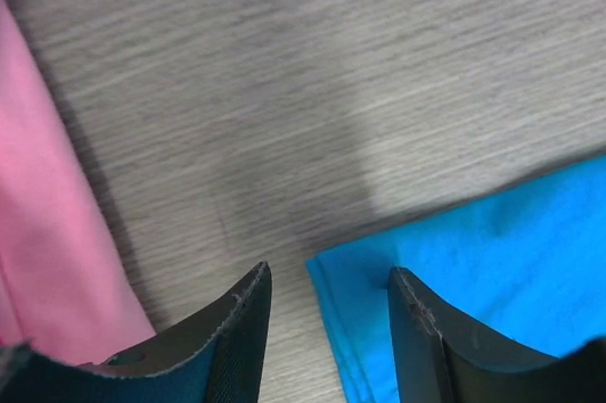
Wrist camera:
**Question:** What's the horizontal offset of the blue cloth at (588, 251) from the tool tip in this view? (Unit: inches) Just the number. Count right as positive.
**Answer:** 3.8

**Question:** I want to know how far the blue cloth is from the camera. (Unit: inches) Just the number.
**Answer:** 6.6

